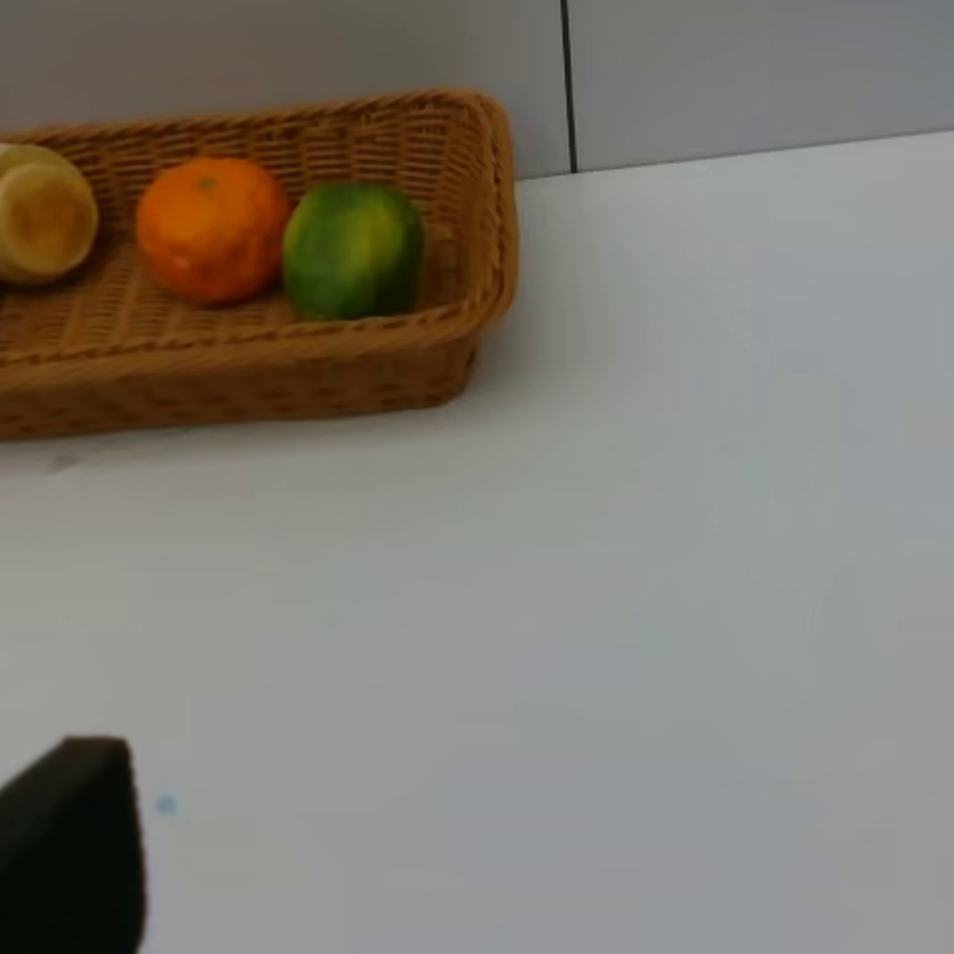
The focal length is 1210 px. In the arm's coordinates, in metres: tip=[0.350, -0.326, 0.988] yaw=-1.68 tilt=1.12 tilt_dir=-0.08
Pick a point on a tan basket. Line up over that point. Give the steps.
Tan basket: at (192, 372)
Where the gripper would land: below the picture
Gap right in the picture ≈ -0.149 m
Gap up in the picture ≈ 0.310 m
Picture right, in the arm's axes = (cos(yaw), sin(yaw)) = (cos(-1.68), sin(-1.68)) = (-0.109, -0.994)
Picture up, in the arm's axes = (-sin(yaw), cos(yaw)) = (0.994, -0.109)
Move = gap right × picture right + gap up × picture up = -0.149 × (-0.109, -0.994) + 0.310 × (0.994, -0.109) = (0.324, 0.114) m
Goal = tip + move = (0.350, -0.326) + (0.324, 0.114) = (0.674, -0.212) m
Distance to move = √(0.324² + 0.114²) = 0.343 m
Already lined up (within 0.02 m)? 0.343 ≥ 0.02, so no
